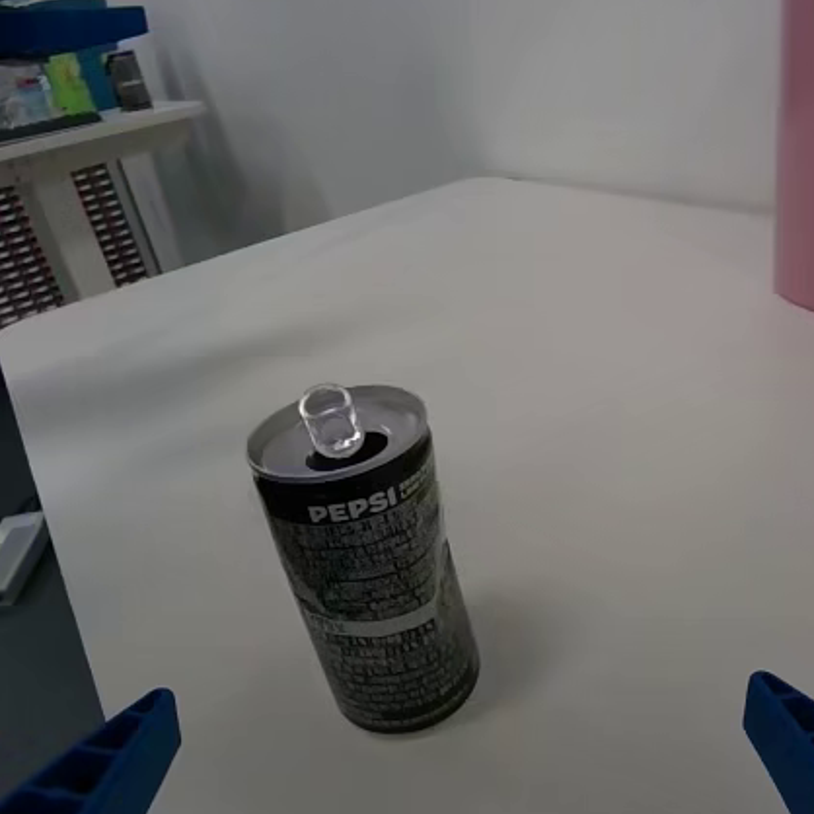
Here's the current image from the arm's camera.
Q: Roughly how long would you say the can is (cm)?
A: Estimated 11.3 cm.
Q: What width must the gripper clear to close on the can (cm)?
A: Maybe 4.7 cm.
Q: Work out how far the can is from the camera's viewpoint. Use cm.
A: 20.8 cm from the camera.
